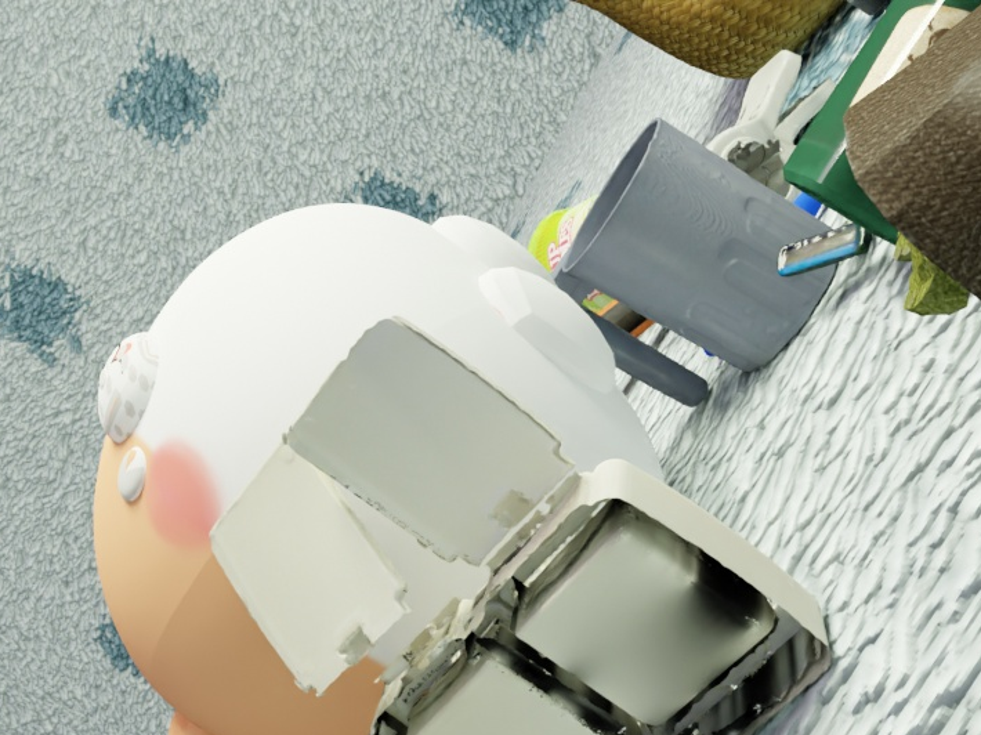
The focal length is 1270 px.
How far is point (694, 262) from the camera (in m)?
0.58
